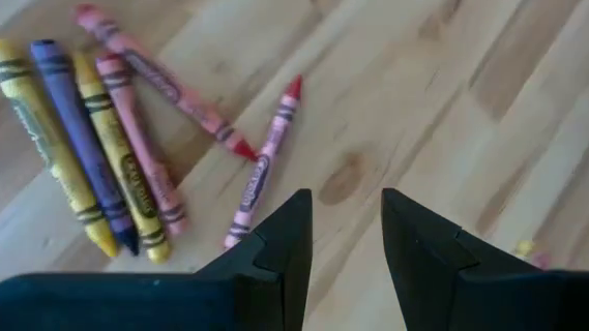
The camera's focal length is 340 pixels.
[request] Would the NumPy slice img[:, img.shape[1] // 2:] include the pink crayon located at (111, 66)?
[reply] no
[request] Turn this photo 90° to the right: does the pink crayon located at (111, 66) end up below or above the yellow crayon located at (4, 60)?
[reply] below
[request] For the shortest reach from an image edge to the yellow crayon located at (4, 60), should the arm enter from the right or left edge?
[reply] left
